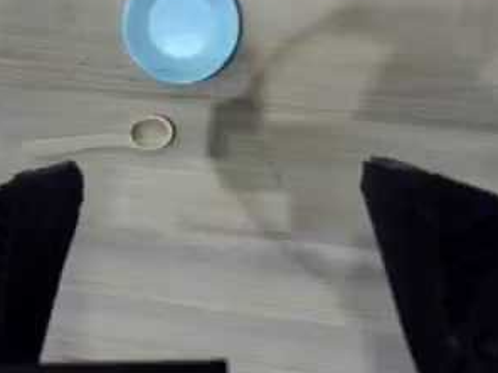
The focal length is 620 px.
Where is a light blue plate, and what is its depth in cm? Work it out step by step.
Location: (179, 22)
Opposite edges: (121, 24), (241, 24)
Size in pixels = 241 - 121 = 120 px
Physical size ≈ 8.1 cm
Depth = focal length * physical size / size in pixels = 620 * 8.1 / 120 = 41.9 cm
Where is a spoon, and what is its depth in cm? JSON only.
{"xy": [95, 140], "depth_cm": 43.7}
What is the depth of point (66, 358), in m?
0.465
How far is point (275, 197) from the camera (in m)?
0.427
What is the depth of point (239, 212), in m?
0.431
